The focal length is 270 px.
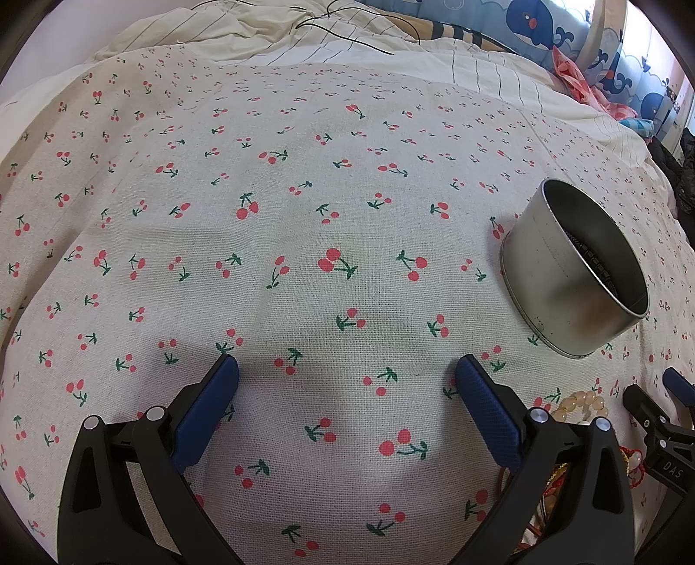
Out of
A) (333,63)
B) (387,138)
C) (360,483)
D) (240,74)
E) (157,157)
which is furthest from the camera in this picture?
(333,63)

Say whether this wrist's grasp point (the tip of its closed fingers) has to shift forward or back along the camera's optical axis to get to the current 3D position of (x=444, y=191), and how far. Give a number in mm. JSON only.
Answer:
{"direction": "forward", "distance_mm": 25}

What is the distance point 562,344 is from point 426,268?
0.087m

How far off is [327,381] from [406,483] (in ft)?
0.171

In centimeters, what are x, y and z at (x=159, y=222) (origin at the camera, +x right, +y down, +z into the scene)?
(-11.2, -3.6, 13.1)

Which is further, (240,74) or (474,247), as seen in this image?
(240,74)

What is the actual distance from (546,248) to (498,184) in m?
0.106

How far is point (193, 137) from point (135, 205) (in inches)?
2.79

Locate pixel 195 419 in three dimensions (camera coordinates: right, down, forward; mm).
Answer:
(-47, 43, 67)

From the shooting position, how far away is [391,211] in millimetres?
140

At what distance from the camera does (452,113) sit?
248 mm

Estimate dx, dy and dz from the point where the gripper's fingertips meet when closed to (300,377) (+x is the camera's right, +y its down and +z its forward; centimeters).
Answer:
(-1.7, 0.3, -2.9)

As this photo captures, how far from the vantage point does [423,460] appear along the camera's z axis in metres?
0.083

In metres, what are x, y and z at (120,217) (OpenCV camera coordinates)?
(-0.150, -0.044, 0.128)

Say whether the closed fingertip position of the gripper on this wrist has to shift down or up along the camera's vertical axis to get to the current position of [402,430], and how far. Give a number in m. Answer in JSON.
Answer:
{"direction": "down", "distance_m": 0.021}

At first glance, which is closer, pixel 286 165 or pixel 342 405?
pixel 342 405

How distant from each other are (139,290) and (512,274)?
202 mm

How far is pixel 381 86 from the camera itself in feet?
0.868

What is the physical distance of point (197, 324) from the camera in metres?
0.111

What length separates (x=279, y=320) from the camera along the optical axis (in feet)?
0.374

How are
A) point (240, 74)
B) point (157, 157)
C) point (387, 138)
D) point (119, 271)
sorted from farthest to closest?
point (240, 74) > point (387, 138) > point (157, 157) > point (119, 271)

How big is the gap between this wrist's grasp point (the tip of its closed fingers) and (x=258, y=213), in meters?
0.087

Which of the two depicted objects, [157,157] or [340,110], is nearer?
[157,157]

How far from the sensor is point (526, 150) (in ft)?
0.751

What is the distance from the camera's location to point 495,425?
0.227 feet

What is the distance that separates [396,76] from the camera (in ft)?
1.051

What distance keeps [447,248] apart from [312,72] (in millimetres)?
354
